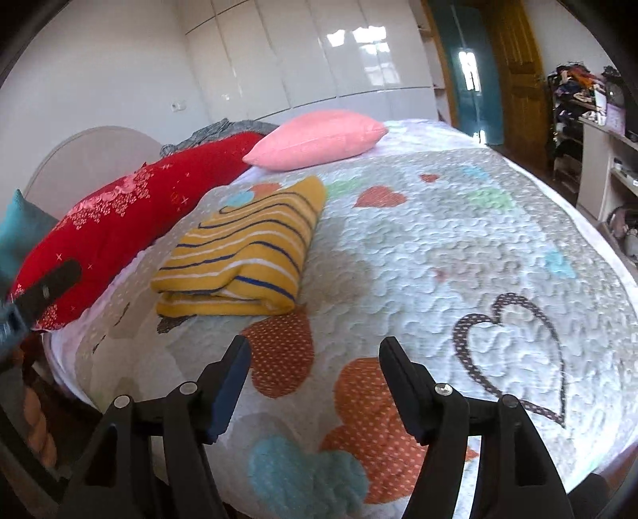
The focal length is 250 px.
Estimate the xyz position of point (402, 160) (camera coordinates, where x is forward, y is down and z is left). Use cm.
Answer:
(53.8, -28.6, -21.9)

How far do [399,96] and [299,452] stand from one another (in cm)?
234.5

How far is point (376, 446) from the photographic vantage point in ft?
0.420

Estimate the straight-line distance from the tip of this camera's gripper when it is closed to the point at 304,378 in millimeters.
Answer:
70

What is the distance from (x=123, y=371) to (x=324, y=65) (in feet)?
7.684

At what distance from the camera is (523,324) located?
0.153 metres

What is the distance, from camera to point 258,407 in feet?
0.559

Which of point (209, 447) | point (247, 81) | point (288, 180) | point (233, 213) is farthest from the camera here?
point (247, 81)

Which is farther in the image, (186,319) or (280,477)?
(186,319)

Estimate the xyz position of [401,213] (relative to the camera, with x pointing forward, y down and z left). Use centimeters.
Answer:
(34.0, -9.1, -12.8)

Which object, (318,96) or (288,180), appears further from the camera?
(318,96)

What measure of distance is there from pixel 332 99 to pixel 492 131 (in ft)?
7.228

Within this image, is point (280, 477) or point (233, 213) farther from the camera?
point (233, 213)

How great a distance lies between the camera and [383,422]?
0.139 m

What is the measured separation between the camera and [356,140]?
0.590m

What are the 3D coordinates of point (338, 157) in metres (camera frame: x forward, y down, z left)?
(0.651, -0.338, -0.067)

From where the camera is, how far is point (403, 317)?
0.205 metres

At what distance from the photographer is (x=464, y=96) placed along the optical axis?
198.4 centimetres

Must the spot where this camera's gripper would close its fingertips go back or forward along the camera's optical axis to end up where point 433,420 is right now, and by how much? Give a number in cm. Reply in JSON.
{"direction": "back", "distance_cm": 6.8}

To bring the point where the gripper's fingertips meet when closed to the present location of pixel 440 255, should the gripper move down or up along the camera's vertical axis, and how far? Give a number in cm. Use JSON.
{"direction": "up", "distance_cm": 5.9}

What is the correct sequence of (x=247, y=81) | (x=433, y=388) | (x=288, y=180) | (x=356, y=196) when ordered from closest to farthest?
(x=433, y=388) → (x=356, y=196) → (x=288, y=180) → (x=247, y=81)

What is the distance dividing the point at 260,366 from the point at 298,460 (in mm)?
90

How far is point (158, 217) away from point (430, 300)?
67.2cm

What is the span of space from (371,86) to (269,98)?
3.024 feet

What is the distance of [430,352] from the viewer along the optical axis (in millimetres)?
172

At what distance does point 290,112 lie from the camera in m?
1.869

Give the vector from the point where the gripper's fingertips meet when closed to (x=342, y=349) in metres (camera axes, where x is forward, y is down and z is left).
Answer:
(0.066, 0.024, -0.021)
